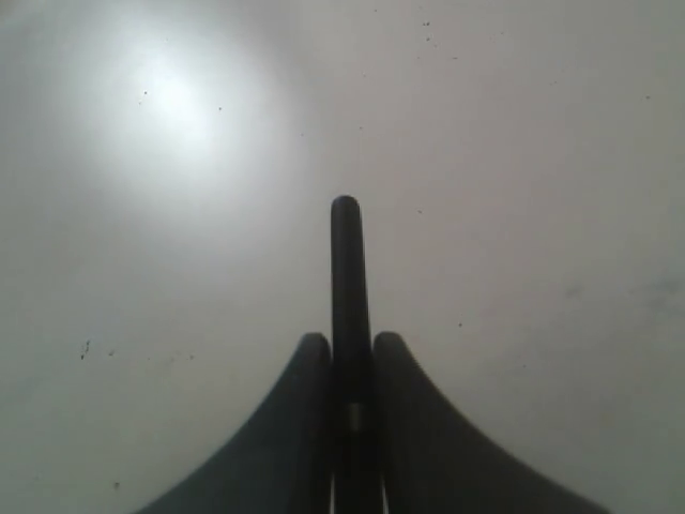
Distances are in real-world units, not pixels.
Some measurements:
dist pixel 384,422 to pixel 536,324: 11.6 centimeters
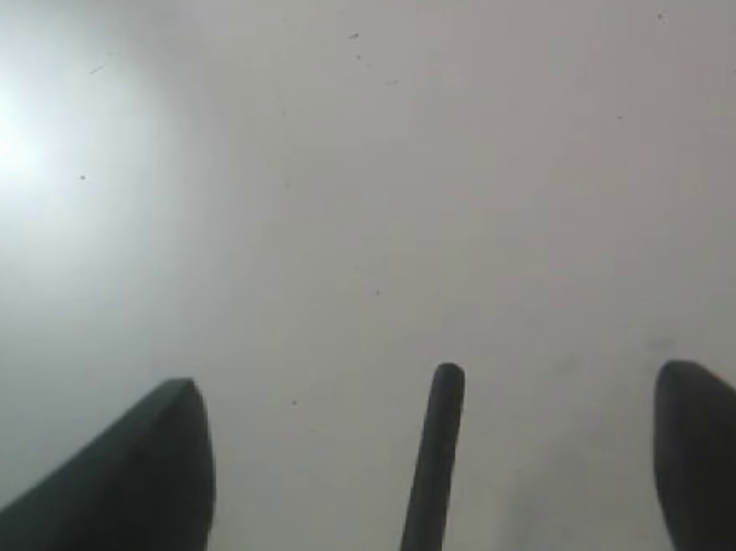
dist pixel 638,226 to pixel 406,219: 8.2 centimeters
